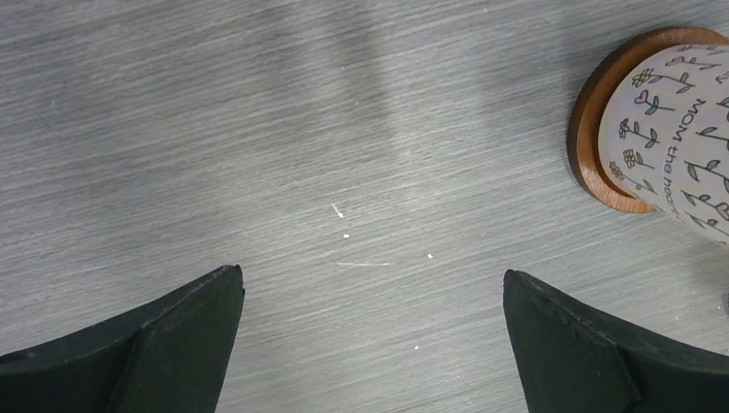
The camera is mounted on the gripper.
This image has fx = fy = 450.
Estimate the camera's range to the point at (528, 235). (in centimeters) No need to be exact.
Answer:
29 cm
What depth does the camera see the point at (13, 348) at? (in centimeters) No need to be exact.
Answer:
28 cm
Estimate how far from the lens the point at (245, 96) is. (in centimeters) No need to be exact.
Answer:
24 cm
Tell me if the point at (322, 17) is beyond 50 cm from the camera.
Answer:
no
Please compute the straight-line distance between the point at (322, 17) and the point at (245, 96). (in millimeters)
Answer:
56 mm
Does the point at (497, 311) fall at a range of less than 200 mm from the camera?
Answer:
no
